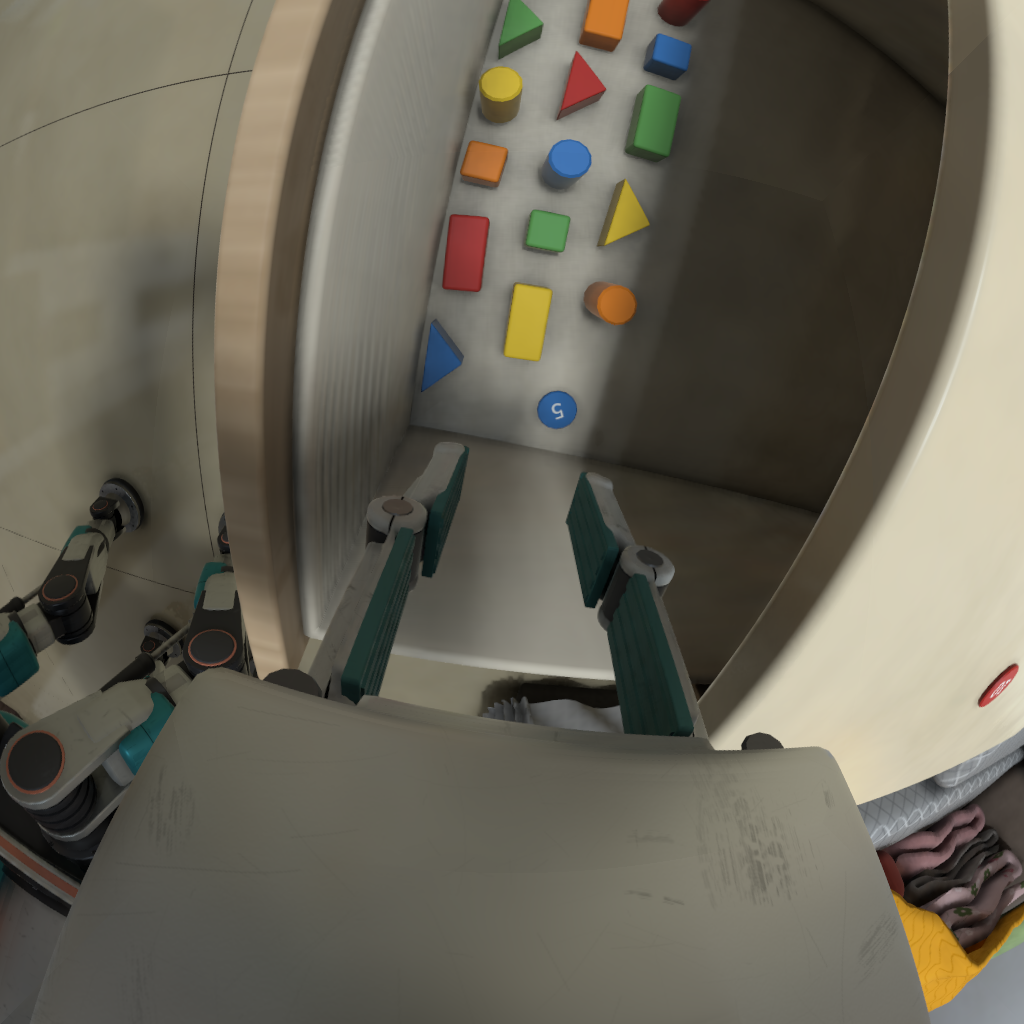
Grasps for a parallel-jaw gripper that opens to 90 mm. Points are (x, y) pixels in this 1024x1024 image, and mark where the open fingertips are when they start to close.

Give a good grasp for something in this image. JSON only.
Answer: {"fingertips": [[452, 161], [517, 174]]}

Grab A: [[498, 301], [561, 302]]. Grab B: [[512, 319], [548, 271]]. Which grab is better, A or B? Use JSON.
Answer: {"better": "A", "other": "finger_hits_object"}

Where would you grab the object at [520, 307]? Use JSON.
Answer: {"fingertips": [[494, 314], [557, 324]]}

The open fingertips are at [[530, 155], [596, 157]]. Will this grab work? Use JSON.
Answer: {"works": true}

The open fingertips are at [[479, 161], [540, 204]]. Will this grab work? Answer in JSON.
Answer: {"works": false, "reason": "misses"}

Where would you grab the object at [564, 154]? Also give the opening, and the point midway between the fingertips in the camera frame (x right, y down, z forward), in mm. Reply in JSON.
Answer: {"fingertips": [[534, 149], [592, 185]], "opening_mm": 51, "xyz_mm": [38, -252, 269]}

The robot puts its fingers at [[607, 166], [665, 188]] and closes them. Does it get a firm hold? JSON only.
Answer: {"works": false, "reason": "slips"}

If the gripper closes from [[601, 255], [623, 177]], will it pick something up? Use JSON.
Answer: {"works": true}

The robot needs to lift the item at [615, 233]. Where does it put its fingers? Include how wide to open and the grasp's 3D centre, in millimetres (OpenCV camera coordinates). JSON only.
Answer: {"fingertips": [[594, 208], [652, 229]], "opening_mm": 50, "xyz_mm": [89, -234, 308]}

